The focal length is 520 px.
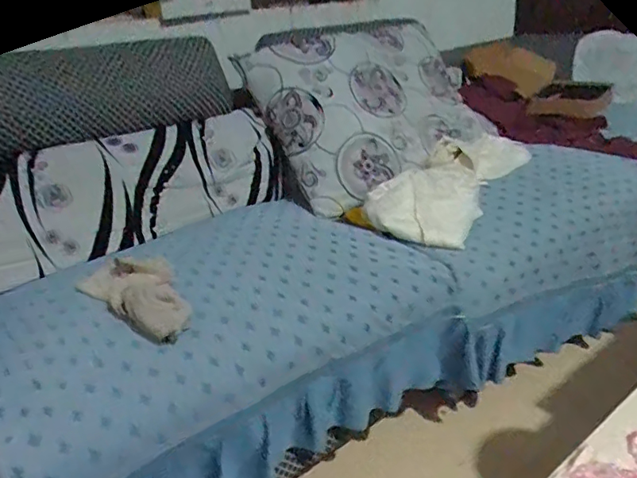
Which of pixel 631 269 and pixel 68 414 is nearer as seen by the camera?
pixel 68 414

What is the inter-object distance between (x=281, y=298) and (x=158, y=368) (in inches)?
10.25

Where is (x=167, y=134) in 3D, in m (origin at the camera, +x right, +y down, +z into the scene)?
(-0.406, -0.282, 1.412)

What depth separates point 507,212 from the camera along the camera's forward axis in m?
1.345

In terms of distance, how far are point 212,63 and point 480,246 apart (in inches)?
41.78

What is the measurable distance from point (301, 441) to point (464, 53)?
163.8 cm

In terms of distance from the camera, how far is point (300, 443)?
40.31 inches

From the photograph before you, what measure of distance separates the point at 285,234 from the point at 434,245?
0.357 m

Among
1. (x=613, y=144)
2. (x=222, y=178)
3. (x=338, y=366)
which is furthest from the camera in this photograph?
(x=613, y=144)

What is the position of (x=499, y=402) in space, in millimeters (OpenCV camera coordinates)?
(458, 412, 1321)

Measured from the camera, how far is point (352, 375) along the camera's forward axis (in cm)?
104.9

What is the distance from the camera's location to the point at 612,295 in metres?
1.531

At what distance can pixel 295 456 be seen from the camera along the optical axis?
3.401 feet

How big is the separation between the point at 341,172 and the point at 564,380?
2.643 ft

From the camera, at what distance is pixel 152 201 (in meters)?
1.274

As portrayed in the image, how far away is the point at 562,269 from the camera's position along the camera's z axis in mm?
1321

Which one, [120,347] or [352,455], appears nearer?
[120,347]

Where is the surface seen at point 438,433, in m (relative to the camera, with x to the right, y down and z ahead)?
(0.295, 0.476, 1.282)

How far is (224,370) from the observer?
88.9cm

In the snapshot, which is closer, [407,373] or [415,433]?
[407,373]

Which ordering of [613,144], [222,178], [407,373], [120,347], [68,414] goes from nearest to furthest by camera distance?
[68,414] < [120,347] < [407,373] < [222,178] < [613,144]

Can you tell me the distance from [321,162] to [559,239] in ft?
2.120

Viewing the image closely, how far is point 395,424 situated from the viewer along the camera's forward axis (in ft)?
4.236
